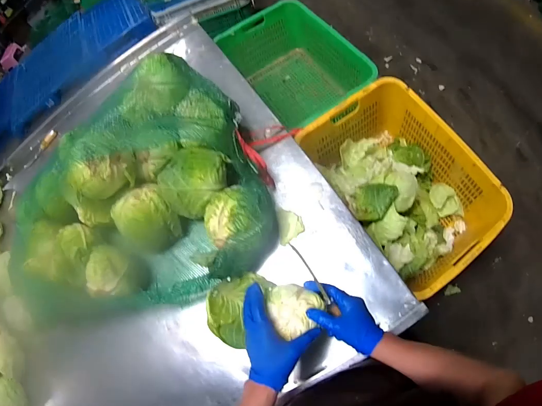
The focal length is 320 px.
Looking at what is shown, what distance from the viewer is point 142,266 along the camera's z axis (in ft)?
2.132

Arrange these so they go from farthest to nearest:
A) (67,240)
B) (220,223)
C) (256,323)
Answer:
1. (67,240)
2. (220,223)
3. (256,323)

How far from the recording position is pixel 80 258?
0.588 meters

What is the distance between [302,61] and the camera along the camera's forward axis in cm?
134.6

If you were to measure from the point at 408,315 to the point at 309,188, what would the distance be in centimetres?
32.9

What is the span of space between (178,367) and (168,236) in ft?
0.961

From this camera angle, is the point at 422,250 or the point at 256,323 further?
the point at 422,250

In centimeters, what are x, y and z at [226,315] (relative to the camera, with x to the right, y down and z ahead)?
(-9.0, 23.1, 61.5)

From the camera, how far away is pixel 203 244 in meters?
0.697

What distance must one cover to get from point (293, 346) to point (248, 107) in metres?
0.576

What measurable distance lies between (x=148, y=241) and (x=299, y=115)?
0.844 m

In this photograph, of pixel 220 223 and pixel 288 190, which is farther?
pixel 288 190

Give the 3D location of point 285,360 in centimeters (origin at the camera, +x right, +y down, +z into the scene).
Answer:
(1.9, 23.4, 43.0)

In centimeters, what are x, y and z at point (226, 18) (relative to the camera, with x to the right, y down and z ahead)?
(-28.0, -111.0, 169.3)

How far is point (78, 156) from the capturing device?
0.538m

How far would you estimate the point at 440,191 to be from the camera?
963mm

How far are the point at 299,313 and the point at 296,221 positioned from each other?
0.710 feet

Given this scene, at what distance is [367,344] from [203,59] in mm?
842

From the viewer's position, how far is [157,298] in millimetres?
554

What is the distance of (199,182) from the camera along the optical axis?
606 millimetres

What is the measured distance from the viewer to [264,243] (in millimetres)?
640

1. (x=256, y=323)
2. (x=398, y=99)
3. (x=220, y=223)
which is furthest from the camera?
(x=398, y=99)

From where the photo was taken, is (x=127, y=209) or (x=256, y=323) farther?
(x=127, y=209)
